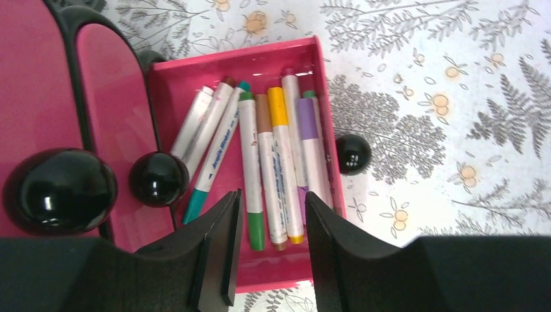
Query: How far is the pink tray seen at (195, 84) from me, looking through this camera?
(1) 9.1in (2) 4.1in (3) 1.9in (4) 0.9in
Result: 1
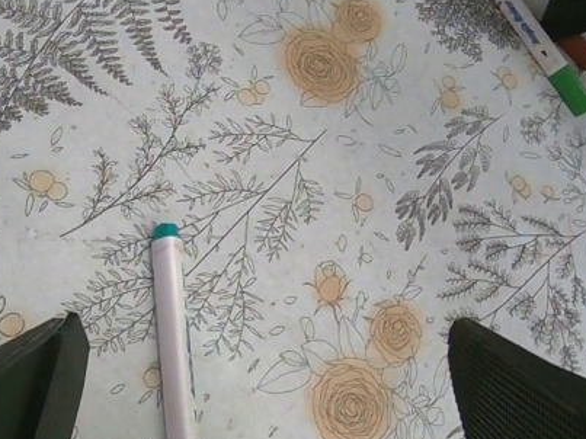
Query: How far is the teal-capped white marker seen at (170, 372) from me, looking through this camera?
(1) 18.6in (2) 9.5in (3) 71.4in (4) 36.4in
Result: 2
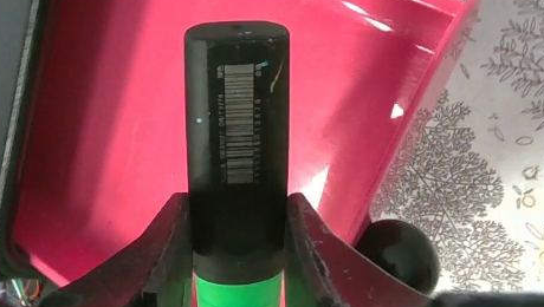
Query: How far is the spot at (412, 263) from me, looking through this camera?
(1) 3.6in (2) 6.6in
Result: 2
